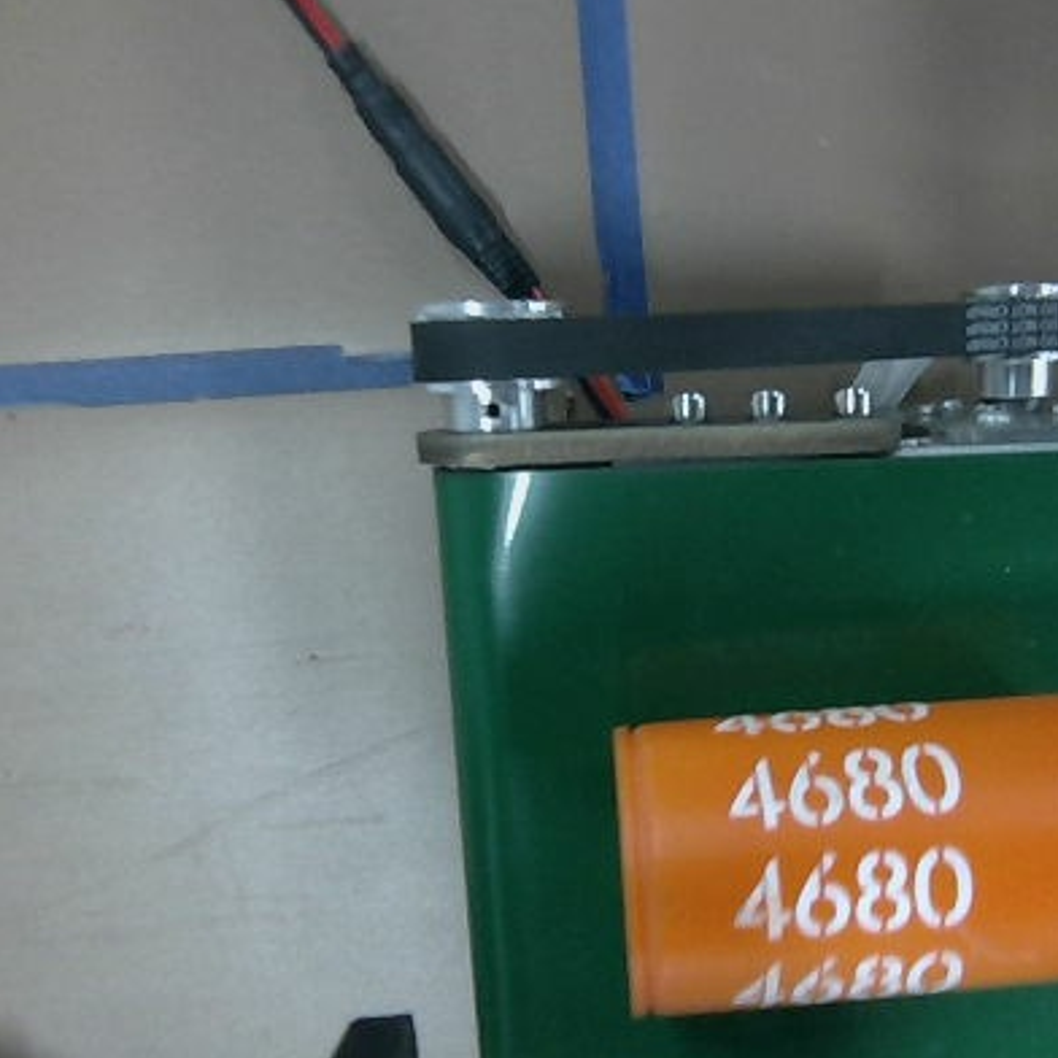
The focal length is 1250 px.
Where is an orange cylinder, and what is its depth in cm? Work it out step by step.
Pixel: (881, 851)
Edge pixels: (879, 707), (901, 995)
Size in pixels = sqrt((901 - 879)^2 + (995 - 707)^2) = 289 px
Real size: about 4.4 cm
Depth = focal length * real size / size in pixels = 1250 * 4.4 / 289 = 19.0 cm
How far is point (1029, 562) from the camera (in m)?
0.218
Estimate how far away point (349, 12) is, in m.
0.257
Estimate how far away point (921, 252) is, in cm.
27.5
